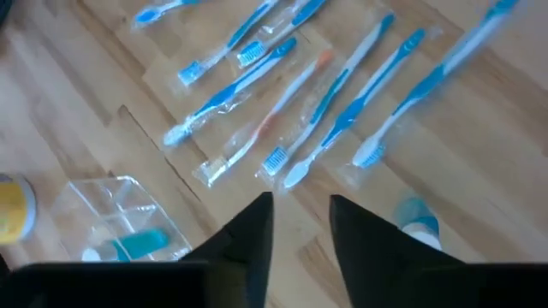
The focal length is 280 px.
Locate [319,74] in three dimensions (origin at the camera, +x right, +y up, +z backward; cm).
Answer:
(4.2, 8.1, -27.1)

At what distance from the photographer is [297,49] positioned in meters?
0.28

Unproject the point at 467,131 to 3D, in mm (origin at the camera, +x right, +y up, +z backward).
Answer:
(161, 21, -232)

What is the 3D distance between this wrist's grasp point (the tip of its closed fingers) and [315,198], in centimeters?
17.2

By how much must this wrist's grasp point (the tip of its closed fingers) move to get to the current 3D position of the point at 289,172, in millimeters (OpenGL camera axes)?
(3, 4, -163)

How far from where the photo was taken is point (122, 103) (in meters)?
0.36

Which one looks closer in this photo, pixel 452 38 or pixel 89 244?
pixel 452 38

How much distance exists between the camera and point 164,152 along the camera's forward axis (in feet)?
1.11

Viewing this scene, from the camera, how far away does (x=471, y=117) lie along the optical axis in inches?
9.08

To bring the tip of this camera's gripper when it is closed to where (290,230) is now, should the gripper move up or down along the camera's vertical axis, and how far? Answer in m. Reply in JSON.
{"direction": "down", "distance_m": 0.058}

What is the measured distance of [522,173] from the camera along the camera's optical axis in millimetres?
220

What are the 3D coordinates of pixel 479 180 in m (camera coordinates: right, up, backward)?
(0.170, -0.020, -0.230)

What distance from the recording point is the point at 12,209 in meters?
0.39

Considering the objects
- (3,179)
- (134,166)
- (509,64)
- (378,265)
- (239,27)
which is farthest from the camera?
(3,179)

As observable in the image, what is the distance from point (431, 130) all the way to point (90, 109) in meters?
0.42

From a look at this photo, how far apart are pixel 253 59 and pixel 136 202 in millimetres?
234

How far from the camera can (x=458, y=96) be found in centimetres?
23.3

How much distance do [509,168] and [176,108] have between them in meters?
0.33

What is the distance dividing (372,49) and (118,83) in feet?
1.04

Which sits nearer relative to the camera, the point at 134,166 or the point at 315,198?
the point at 315,198

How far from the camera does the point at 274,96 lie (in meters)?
0.29

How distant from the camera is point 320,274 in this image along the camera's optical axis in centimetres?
27.8

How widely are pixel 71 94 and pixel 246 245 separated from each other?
44.8 centimetres

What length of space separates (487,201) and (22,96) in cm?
62.0

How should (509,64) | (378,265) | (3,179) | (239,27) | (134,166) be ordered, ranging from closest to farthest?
1. (378,265)
2. (509,64)
3. (239,27)
4. (134,166)
5. (3,179)

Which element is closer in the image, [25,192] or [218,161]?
[218,161]

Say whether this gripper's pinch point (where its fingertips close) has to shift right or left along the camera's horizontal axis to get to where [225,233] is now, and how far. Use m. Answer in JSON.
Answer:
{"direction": "left", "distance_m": 0.023}
